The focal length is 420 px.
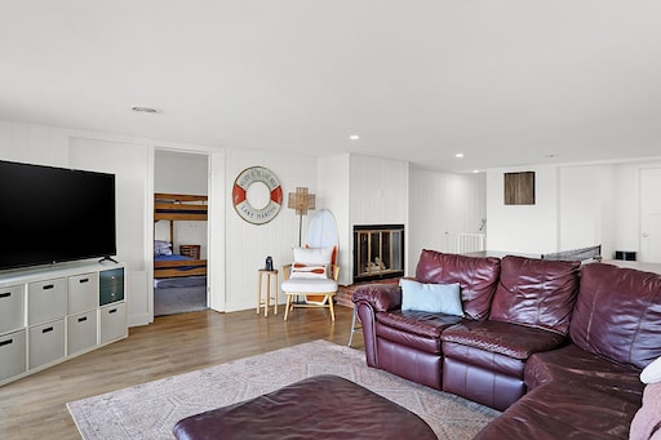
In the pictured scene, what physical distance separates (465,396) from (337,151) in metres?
3.83

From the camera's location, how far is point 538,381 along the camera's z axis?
2.43 meters

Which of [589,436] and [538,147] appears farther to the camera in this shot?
[538,147]

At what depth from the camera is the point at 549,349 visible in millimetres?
2762

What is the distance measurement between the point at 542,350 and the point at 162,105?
3.35 metres

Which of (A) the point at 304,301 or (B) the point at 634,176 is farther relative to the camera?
(B) the point at 634,176

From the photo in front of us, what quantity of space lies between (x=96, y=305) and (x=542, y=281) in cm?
401

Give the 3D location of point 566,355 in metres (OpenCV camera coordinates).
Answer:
(1.42, 0.82, 2.60)

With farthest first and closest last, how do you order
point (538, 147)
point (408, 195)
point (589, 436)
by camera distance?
1. point (408, 195)
2. point (538, 147)
3. point (589, 436)

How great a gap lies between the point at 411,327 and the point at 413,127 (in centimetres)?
207

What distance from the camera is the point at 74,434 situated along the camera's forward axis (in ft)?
8.30

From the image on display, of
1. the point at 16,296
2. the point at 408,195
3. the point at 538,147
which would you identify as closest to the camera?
the point at 16,296

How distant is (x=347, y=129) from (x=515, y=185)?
5.06 meters

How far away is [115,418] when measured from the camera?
2699mm

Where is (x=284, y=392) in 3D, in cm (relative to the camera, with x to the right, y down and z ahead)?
(-23, 85, 209)

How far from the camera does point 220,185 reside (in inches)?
224

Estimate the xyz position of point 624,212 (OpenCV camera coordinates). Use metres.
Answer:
(5.52, -0.16, 8.04)

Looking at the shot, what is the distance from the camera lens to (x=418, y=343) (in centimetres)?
324

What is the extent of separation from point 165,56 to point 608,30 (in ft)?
7.54

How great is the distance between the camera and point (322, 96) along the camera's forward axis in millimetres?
3173

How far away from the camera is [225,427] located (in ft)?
5.69

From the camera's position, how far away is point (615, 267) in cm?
285
